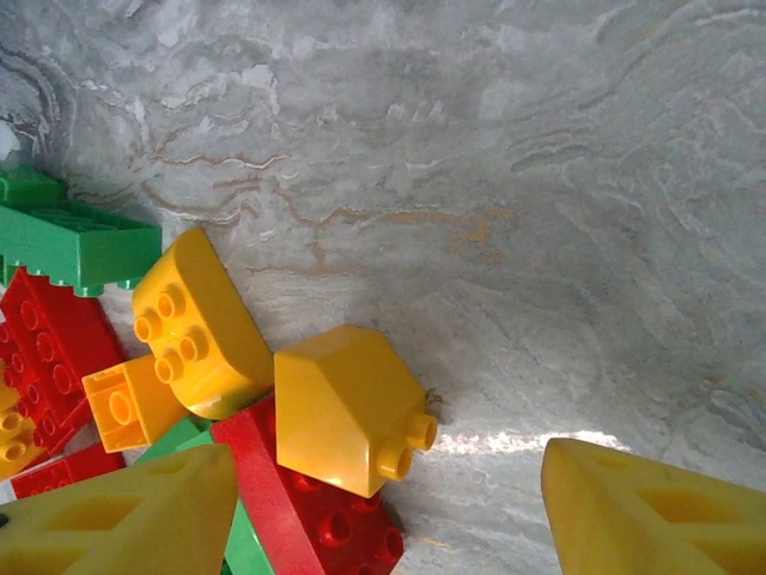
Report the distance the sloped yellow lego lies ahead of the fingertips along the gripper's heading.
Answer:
Around 1.8 cm
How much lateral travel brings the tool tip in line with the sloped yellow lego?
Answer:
Left by 1.1 cm
